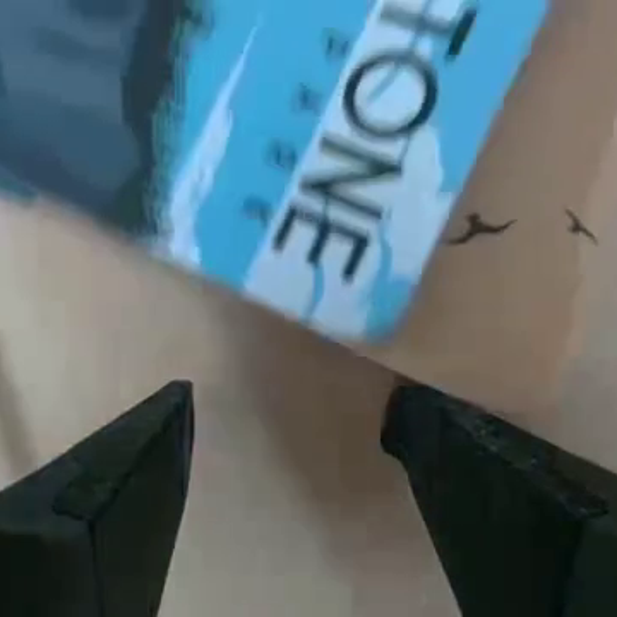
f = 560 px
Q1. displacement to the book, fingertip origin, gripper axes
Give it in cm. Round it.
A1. left: 4; up: 5; forward: 1

